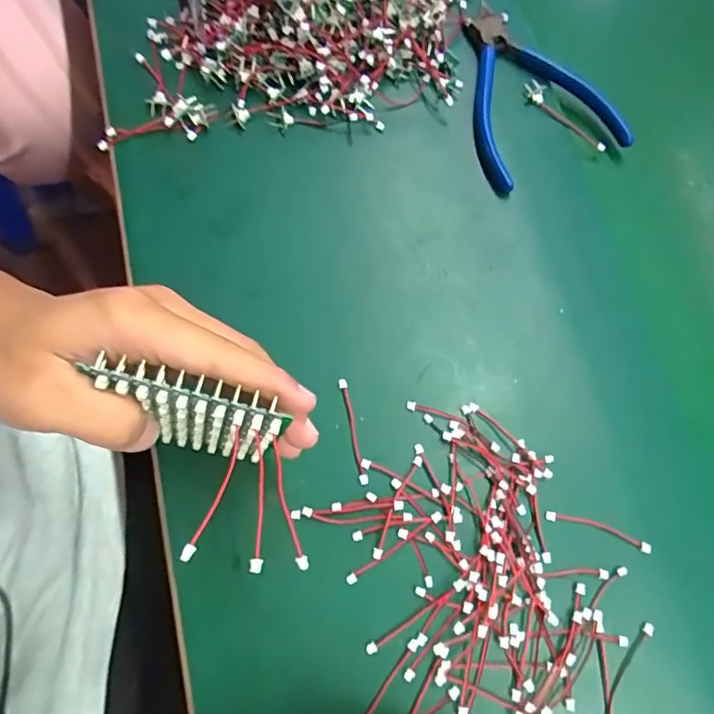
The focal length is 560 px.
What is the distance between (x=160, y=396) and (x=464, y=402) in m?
0.167

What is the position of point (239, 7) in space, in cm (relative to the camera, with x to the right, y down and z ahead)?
(-7.7, -23.0, 36.9)

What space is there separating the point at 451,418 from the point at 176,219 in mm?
201

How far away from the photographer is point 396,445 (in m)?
0.307

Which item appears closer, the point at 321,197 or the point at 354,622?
the point at 354,622

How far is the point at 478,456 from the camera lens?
0.307 metres

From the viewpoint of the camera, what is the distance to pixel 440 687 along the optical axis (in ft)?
0.898

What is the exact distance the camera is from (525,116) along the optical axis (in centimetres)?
37.6

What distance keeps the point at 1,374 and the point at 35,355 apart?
0.014 m

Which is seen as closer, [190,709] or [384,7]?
[190,709]

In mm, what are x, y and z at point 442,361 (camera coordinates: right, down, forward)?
(50, 2, 322)

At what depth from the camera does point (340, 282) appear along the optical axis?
0.338 metres

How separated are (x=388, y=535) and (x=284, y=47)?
0.988 ft

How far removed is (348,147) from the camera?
14.24 inches

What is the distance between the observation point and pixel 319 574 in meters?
0.289

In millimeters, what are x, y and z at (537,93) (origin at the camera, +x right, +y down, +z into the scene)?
(123, -180, 373)

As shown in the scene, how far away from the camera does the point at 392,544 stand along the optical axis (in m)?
0.293

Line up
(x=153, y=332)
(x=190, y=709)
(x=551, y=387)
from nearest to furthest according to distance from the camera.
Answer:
1. (x=153, y=332)
2. (x=190, y=709)
3. (x=551, y=387)

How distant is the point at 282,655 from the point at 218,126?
308 mm

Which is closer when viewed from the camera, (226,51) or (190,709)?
(190,709)

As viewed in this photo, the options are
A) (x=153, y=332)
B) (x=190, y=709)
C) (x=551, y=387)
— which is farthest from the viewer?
(x=551, y=387)

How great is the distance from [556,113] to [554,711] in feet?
1.170

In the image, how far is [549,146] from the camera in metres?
0.370
